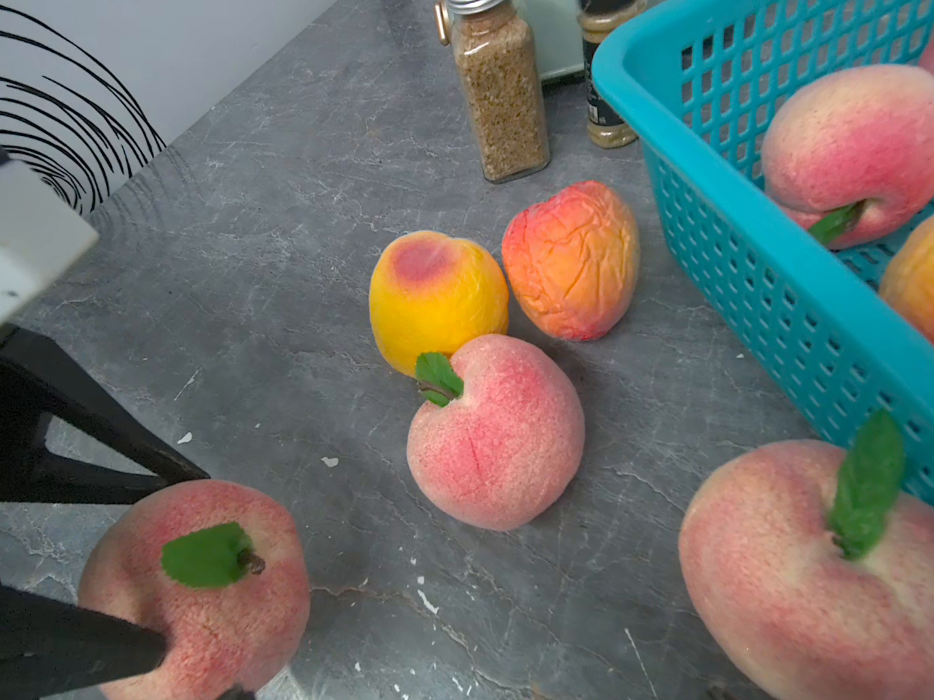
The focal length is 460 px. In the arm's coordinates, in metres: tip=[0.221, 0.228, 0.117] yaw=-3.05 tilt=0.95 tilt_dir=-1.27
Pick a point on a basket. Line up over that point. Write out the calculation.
Basket: at (719, 54)
Going straight down, the gripper lands at: (553, 650)
Offset right in the image ≈ 0.103 m
Offset up in the image ≈ 0.236 m
Image right, in the arm's axes = (cos(yaw), sin(yaw)) = (cos(-3.05), sin(-3.05)) = (-0.996, -0.091)
Image up, in the arm's axes = (-sin(yaw), cos(yaw)) = (0.091, -0.996)
Move = offset right * image right + offset up * image up = 0.103 * (-0.996, -0.091) + 0.236 * (0.091, -0.996) = (-0.081, -0.244) m
New position = tip + move = (0.221, 0.228) + (-0.081, -0.244) = (0.140, -0.016) m
Length of the move = sqrt((-0.081)^2 + (-0.244)^2) = 0.257 m
Lined up before the move (within 0.02 m)? 0.257 >= 0.02, so no
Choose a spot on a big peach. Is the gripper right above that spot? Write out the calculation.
Big peach: at (865, 639)
Going straight down, the gripper lands at: (553, 650)
Offset right in the image ≈ 0.090 m
Offset up in the image ≈ 0.005 m
Image right, in the arm's axes = (cos(yaw), sin(yaw)) = (cos(-3.05), sin(-3.05)) = (-0.996, -0.091)
Image up, in the arm's axes = (-sin(yaw), cos(yaw)) = (0.091, -0.996)
Move = offset right * image right + offset up * image up = 0.090 * (-0.996, -0.091) + 0.005 * (0.091, -0.996) = (-0.089, -0.013) m
New position = tip + move = (0.221, 0.228) + (-0.089, -0.013) = (0.132, 0.215) m
Length of the move = sqrt((-0.089)^2 + (-0.013)^2) = 0.090 m
Lined up (within 0.02 m)? 0.090 >= 0.02, so no
